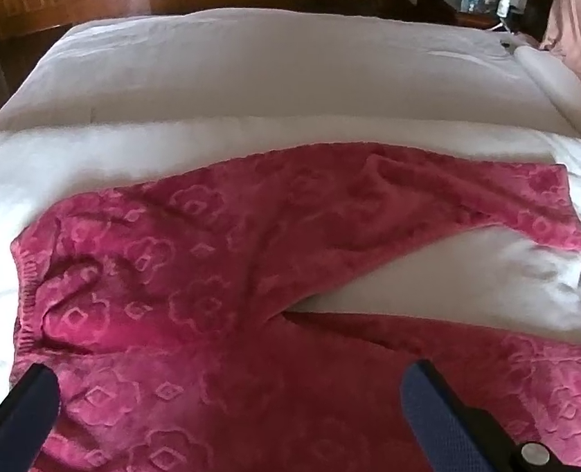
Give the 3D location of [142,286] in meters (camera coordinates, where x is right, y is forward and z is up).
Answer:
(-0.179, 0.498, -0.062)

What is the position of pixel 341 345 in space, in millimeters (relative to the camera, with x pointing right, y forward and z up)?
(60, 474, -123)

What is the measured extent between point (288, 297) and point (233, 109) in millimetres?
670

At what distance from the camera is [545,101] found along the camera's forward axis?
1.22 metres

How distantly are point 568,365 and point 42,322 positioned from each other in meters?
0.69

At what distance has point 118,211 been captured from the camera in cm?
56.0

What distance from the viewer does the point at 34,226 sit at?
52.6 centimetres

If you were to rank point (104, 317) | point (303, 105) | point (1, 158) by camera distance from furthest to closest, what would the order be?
point (303, 105) → point (1, 158) → point (104, 317)

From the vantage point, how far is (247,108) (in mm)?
1032

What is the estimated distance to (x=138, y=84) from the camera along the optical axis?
110.6cm

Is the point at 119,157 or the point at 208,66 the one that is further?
the point at 208,66

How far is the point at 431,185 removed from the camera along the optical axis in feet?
2.07

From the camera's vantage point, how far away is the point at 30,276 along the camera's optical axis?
1.622 feet

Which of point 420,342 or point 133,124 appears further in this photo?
point 133,124

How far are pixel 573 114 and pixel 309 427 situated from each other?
1.30m

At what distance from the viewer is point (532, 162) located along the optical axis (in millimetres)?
716

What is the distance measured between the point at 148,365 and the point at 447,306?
15.01 inches

